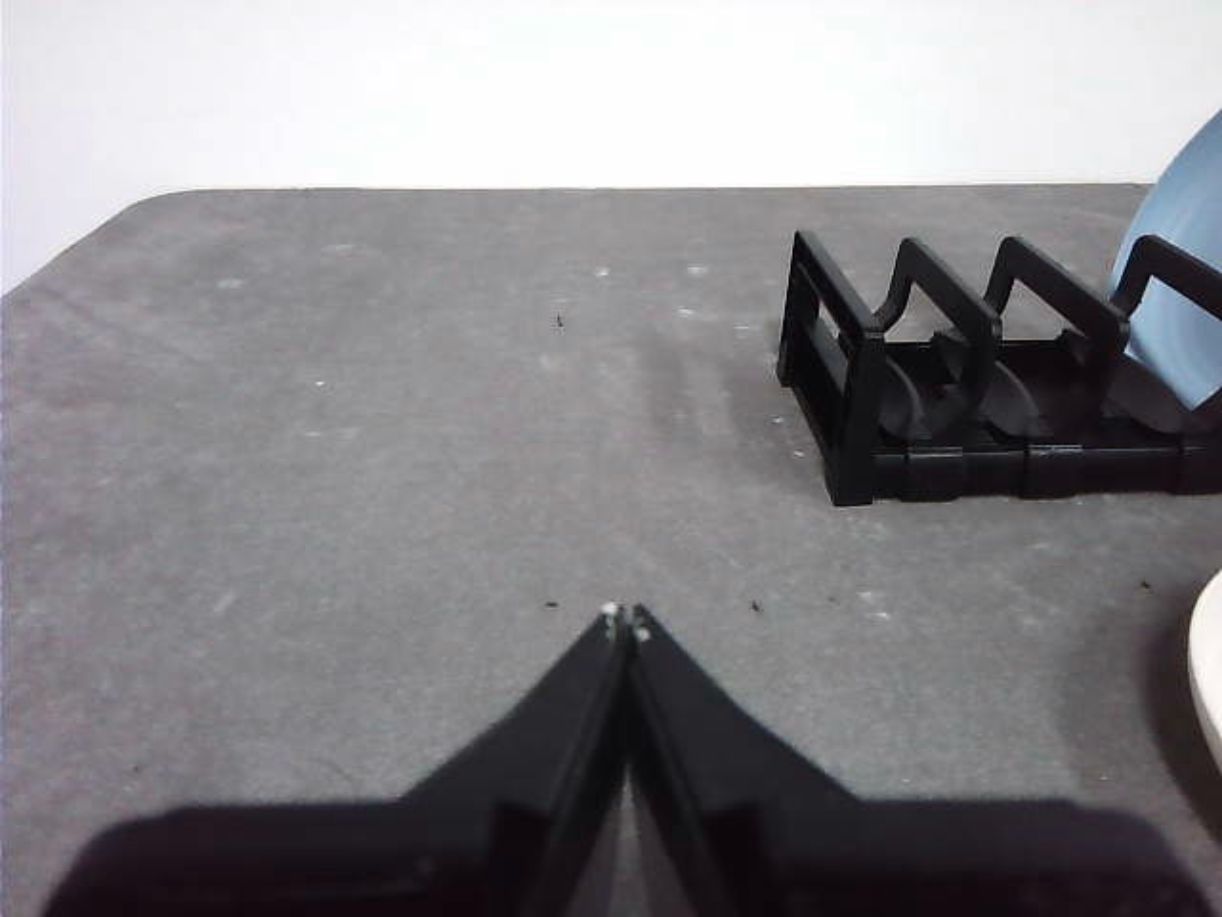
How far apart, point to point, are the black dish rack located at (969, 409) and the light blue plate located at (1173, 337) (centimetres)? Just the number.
16.5

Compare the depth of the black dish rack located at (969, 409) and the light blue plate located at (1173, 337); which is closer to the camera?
black dish rack

